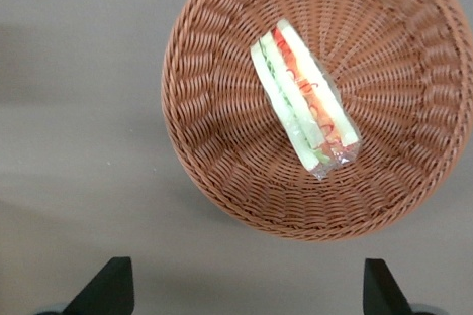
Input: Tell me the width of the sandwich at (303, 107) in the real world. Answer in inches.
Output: around 2.0 inches
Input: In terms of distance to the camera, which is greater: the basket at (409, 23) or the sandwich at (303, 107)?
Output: the basket
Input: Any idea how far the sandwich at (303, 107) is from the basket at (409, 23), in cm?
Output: around 15.1 centimeters
